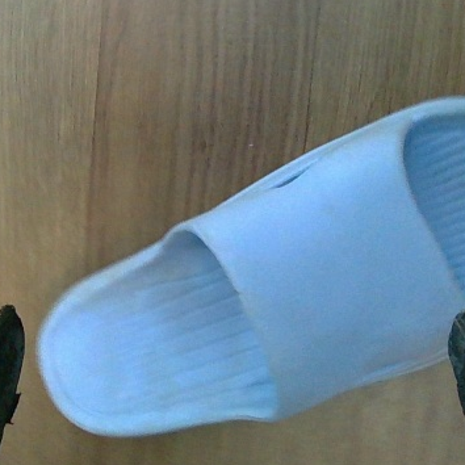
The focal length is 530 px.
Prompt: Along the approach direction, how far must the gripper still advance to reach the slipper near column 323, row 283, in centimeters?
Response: It's 6.5 centimeters.

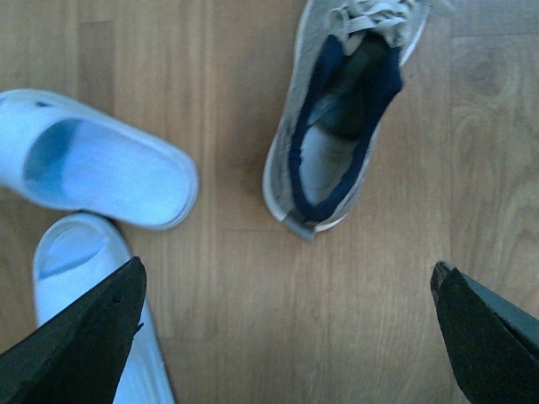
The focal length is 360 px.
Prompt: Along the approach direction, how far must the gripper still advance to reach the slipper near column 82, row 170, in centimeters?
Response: It's 22.3 centimeters.

